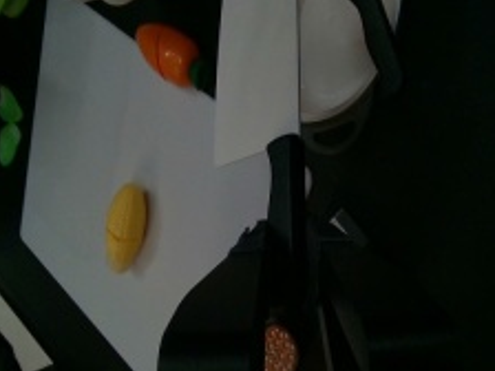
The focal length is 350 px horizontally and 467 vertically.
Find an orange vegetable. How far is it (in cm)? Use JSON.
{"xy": [166, 49], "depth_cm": 30.9}
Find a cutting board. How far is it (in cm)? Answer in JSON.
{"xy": [102, 120], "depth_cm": 39.6}
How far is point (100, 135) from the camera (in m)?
0.401
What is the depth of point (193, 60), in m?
0.308
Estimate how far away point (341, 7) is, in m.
0.245
